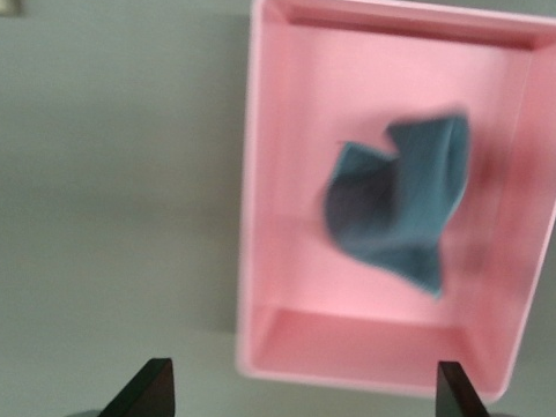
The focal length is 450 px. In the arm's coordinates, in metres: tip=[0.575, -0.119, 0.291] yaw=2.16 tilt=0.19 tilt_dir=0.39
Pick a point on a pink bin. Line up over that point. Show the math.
Pink bin: at (342, 65)
Where the gripper would land: (336, 180)
Gap right in the image ≈ 0.007 m
Gap up in the image ≈ 0.108 m
Image right, in the arm's axes = (cos(yaw), sin(yaw)) = (cos(2.16), sin(2.16)) = (-0.556, 0.831)
Image up, in the arm's axes = (-sin(yaw), cos(yaw)) = (-0.831, -0.556)
Move = gap right × image right + gap up × image up = 0.007 × (-0.556, 0.831) + 0.108 × (-0.831, -0.556) = (-0.094, -0.054) m
New position = tip + move = (0.575, -0.119) + (-0.094, -0.054) = (0.481, -0.173) m
Distance to move = √((-0.094)² + (-0.054)²) = 0.108 m
Lined up before moving (within 0.02 m)? 0.108 ≥ 0.02, so no
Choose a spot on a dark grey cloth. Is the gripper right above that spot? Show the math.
Dark grey cloth: at (391, 203)
Where the gripper would land: (336, 180)
Gap right in the image ≈ 0.048 m
Gap up in the image ≈ -0.006 m
Image right, in the arm's axes = (cos(yaw), sin(yaw)) = (cos(2.16), sin(2.16)) = (-0.556, 0.831)
Image up, in the arm's axes = (-sin(yaw), cos(yaw)) = (-0.831, -0.556)
Move = gap right × image right + gap up × image up = 0.048 × (-0.556, 0.831) + (-0.006) × (-0.831, -0.556) = (-0.022, 0.043) m
New position = tip + move = (0.575, -0.119) + (-0.022, 0.043) = (0.553, -0.076) m
Distance to move = √((-0.022)² + 0.043²) = 0.048 m
Lined up (within 0.02 m)? 0.048 ≥ 0.02, so no
